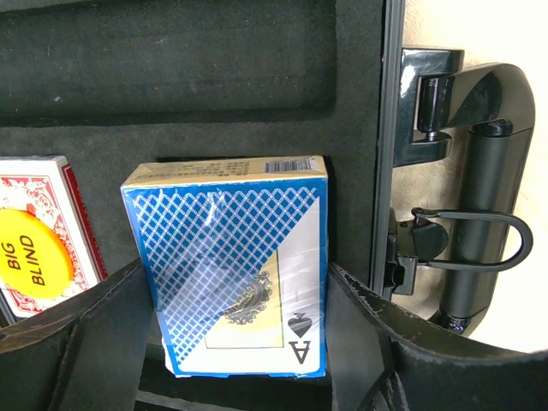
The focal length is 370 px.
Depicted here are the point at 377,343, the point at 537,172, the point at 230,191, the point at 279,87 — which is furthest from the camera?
the point at 537,172

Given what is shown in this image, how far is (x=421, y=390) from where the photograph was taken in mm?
58

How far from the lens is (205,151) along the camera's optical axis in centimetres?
13.1

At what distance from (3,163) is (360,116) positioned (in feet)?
0.469

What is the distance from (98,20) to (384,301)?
141 millimetres

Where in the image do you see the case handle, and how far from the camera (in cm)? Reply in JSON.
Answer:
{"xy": [481, 197], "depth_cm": 14.9}

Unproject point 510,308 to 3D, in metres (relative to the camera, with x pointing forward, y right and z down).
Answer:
(0.199, 0.125, 0.054)

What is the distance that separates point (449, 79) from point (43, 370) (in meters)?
0.120

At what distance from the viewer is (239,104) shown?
14.3cm

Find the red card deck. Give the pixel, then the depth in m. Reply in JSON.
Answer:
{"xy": [53, 184], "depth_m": 0.145}

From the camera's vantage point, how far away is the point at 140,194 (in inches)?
4.39

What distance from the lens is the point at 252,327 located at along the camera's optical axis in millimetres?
134

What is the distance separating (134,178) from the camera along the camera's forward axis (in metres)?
0.116

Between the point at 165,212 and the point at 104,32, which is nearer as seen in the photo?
the point at 165,212

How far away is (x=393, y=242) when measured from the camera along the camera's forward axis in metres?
0.134

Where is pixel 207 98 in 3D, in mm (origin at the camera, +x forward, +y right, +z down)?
(144, -26, -42)

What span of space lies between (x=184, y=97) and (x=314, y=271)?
84mm

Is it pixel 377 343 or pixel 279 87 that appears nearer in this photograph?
pixel 377 343

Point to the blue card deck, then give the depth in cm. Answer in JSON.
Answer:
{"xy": [233, 257], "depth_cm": 12.0}

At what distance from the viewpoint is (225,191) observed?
4.31 inches
